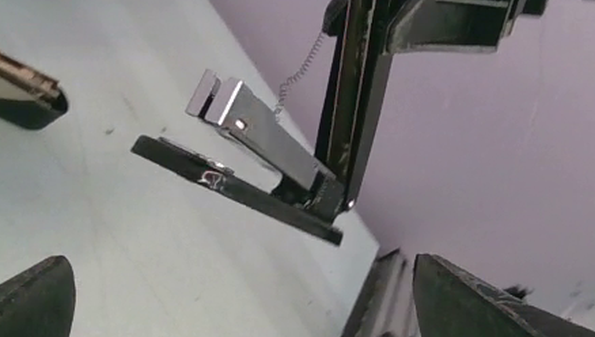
Input: Okay, point x=477, y=151 versus point x=122, y=333: which one's closer to the camera?
a: point x=477, y=151
b: point x=122, y=333
Output: b
Input: Say how far point x=366, y=31 is from point x=477, y=151.
a: 27.1 centimetres
b: 108.3 centimetres
c: 54.2 centimetres
Output: c
Input: Camera distance of point x=366, y=31?
a: 26.2 centimetres
b: 16.7 centimetres
Output: a
Input: Could you work out the distance between point x=266, y=314 and point x=485, y=333?
a: 23.1 centimetres
b: 87.0 centimetres
c: 55.9 centimetres
d: 36.0 centimetres
Output: d
Input: Between point x=78, y=68 and point x=485, y=333, which is nearer the lens?
a: point x=78, y=68
b: point x=485, y=333
Output: b
Input: Has point x=63, y=36 got more than 96 centimetres of space between it and the camera?
a: Yes
b: No
Output: b
Input: From this vantage point, how far off is point x=266, y=314?
a: 24.0 centimetres
b: 45.1 centimetres
c: 12.7 centimetres
d: 84.9 centimetres
Output: b
Input: Measure how far point x=78, y=68 and point x=122, y=333 are from each other.
a: 20.9 centimetres
b: 9.5 centimetres
Output: a
